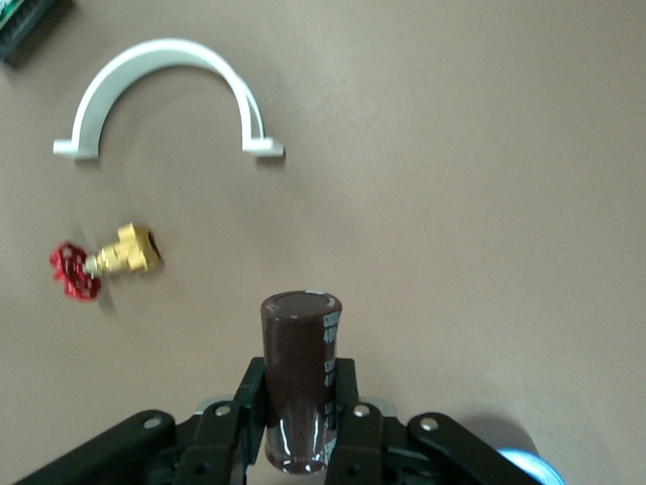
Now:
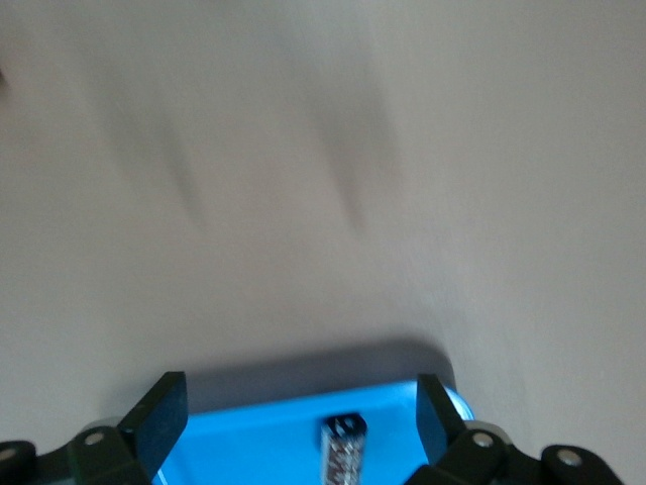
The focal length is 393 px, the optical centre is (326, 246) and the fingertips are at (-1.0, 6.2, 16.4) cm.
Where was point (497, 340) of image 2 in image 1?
[563, 405]
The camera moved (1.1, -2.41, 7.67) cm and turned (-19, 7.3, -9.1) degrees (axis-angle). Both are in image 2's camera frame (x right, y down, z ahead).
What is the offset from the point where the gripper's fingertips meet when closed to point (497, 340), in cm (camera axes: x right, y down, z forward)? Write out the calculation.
Same point in image 1: (563, 405)
Lens distortion: small
With the camera's turn undone = (563, 405) rotated by (19, -7.3, 9.1) degrees = (469, 289)
Parallax in y = 289 - 340 = -51 px
Pixels from centre = 289 - 246 = 43 px
Depth = (focal length * move down - pixels from centre * move ahead) / parallax = (393 * (-2.41) - 43 * 7.67) / (-51) = (-947.13 - 329.81) / (-51) = -1276.94 / (-51) = 25.0 cm
Right of the camera = (x - centre x) * depth / focal length = (497 - 326) * 25.0 / 393 = 10.9 cm
Down from the camera = (y - centre y) * depth / focal length = (340 - 246) * 25.0 / 393 = 6.0 cm
Offset = (right, down, depth) - fingertips = (10.9, 6.0, 25.0) - (-1.0, 6.2, 16.4) = (11.9, -0.2, 8.6) cm
Between the fingers? no
